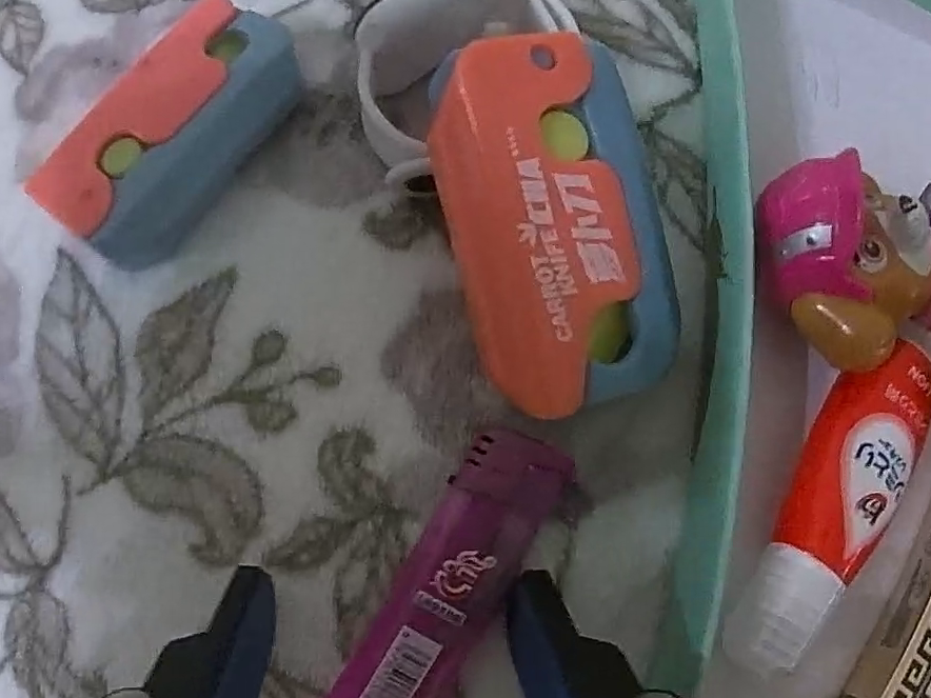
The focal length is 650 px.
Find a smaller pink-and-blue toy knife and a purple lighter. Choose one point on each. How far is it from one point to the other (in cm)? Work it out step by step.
Smaller pink-and-blue toy knife: pixel (165, 125), depth ≈ 13.0 cm
Purple lighter: pixel (439, 601), depth ≈ 11.6 cm
Gap across the image ≈ 11.6 cm
Depth gap = 13.0 − 11.6 = 1.4 cm
Straight-line distance = √(gap across the image² + depth gap²) = √(11.6² + 1.4²) = 11.7 cm
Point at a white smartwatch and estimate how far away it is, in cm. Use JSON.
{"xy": [439, 6], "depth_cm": 12.0}
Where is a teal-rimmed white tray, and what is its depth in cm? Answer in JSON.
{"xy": [730, 303], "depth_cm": 10.7}
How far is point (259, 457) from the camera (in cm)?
13.4
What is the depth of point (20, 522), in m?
0.136
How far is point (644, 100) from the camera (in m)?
0.142
